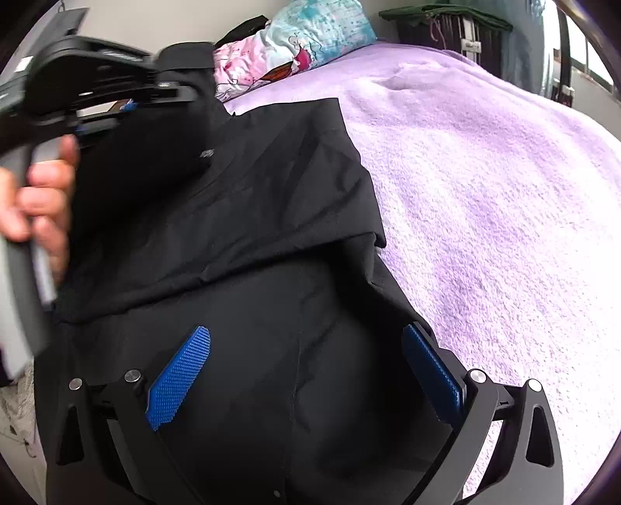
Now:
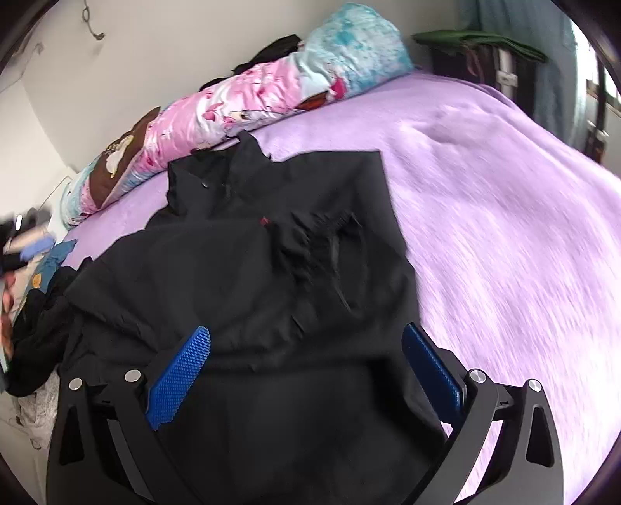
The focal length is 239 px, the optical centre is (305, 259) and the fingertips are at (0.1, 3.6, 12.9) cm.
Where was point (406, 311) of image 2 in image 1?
[360, 200]
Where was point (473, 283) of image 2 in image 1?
[432, 184]
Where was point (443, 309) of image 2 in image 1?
[403, 208]
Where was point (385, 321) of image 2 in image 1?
[340, 212]
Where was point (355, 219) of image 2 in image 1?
[311, 147]
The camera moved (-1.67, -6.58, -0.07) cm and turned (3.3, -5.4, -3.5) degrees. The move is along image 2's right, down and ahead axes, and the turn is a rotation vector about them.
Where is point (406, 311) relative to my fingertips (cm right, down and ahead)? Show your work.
Match in image 1: (360, 200)
Lens distortion: small
Corrected for the turn = (360, 200) rotated by (-3.3, 5.4, 3.5) degrees = (387, 217)
Disparity in y = 217 - 311 = -94 px
Pixels from centre = 217 - 259 = -42 px
Depth = (focal length × move down - pixels from centre × move ahead) / disparity = (239 × (-6.58) - (-42) × (-0.07)) / (-94) = (-1572.62 - 2.94) / (-94) = -1575.56 / (-94) = 16.8 cm
Right of the camera ≈ 7.6 cm
Down from the camera ≈ 3.9 cm
Offset = (right, down, depth) - fingertips = (7.6, 3.9, 16.8) - (0.1, 3.6, 12.9) = (7.5, 0.3, 3.9) cm
Is that point where the fingertips would close? no
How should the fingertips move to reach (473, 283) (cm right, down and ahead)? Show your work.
Match in image 1: (432, 184)
Lens distortion: too large to triangulate
Estimated depth ≈ 16.6 cm
Right of the camera ≈ 14.2 cm
Down from the camera ≈ 2.0 cm
Offset = (right, down, depth) - fingertips = (14.2, 2.0, 16.6) - (0.1, 3.6, 12.9) = (14.1, -1.6, 3.7) cm
Is that point where the fingertips would close? no
